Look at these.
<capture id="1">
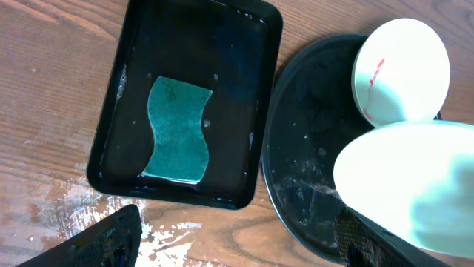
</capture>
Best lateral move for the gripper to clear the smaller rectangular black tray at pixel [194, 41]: right.
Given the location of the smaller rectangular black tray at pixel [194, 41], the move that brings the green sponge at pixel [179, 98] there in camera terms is 1.8 cm right, 8.0 cm up and 1.6 cm forward.
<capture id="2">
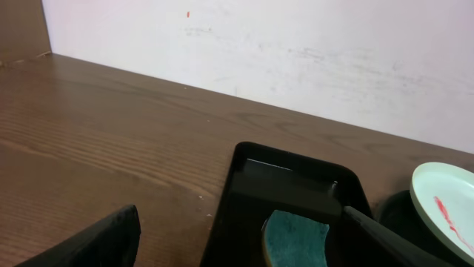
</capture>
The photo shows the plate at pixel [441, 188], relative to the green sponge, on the right.
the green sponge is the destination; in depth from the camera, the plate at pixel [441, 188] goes closer
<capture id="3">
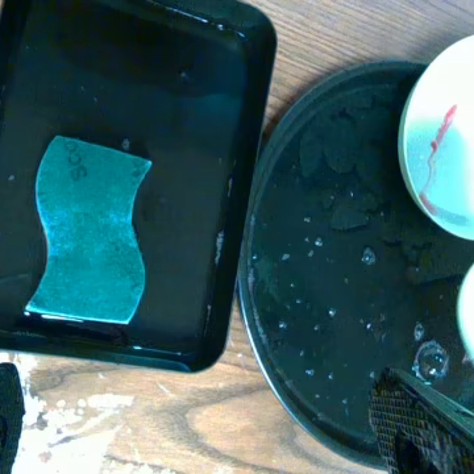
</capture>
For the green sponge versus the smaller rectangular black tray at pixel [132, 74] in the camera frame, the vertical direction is down.
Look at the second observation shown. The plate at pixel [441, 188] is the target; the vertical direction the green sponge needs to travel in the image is up.
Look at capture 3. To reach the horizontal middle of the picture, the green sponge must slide right.
